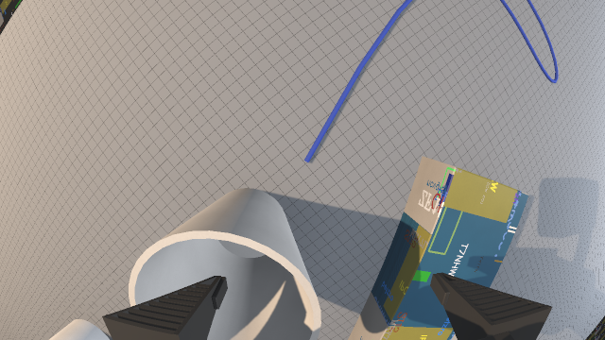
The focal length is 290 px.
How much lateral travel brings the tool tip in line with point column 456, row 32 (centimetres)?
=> 10.6 cm to the right.
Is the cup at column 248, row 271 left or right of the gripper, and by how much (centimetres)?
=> 5.3 cm to the left.
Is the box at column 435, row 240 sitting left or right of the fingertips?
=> Right.
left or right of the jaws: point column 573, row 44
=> Right.
